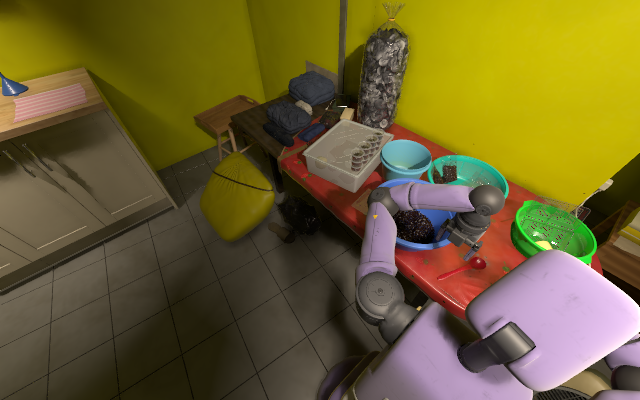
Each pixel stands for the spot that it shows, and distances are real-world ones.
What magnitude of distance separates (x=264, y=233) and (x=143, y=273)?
0.81 metres

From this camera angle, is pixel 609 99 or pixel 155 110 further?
pixel 155 110

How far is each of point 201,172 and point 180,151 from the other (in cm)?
31.3

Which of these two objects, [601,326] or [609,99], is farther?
[609,99]

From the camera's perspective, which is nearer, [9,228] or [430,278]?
[430,278]

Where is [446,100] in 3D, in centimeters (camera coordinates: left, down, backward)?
(-58.8, -46.3, -116.9)

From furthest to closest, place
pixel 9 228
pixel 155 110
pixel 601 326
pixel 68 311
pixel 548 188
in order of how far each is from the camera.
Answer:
1. pixel 155 110
2. pixel 68 311
3. pixel 9 228
4. pixel 548 188
5. pixel 601 326

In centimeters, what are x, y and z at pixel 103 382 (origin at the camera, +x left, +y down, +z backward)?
(108.3, 91.3, -125.8)

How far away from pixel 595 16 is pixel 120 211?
2451 millimetres

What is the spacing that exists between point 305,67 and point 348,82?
0.45 m

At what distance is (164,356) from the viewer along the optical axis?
1327mm

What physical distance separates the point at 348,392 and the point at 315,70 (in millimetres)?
1810

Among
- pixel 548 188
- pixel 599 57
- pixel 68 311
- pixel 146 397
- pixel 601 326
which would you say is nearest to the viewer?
pixel 601 326

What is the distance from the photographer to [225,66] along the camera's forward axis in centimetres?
218.7

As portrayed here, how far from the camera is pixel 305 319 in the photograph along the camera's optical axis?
1.43 meters

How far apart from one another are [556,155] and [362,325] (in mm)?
1181

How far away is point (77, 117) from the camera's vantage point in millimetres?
1273

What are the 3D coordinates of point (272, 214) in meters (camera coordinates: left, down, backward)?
(0.367, 0.112, -1.944)

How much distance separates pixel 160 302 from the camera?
4.972ft

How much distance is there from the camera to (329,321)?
1.42m

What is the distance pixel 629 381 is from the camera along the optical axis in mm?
421

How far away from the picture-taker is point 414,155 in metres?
1.13

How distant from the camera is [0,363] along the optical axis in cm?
132.3
